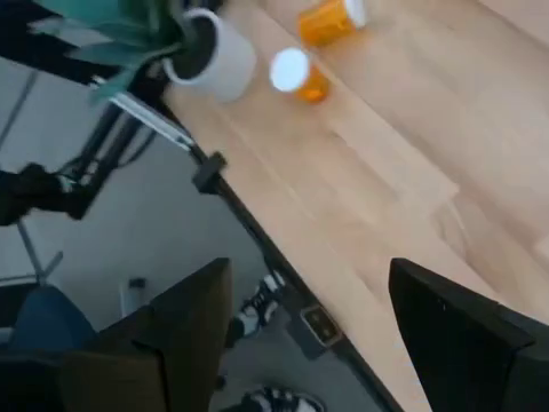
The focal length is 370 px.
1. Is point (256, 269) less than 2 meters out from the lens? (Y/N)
Y
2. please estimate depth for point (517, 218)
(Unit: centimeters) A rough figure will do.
About 33 centimeters
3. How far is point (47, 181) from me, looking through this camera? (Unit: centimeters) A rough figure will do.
About 61 centimeters
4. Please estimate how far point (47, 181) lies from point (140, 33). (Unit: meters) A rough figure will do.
About 0.36 meters
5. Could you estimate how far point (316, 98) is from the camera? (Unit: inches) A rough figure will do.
About 17 inches
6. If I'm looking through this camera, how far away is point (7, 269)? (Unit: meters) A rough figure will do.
About 2.49 meters
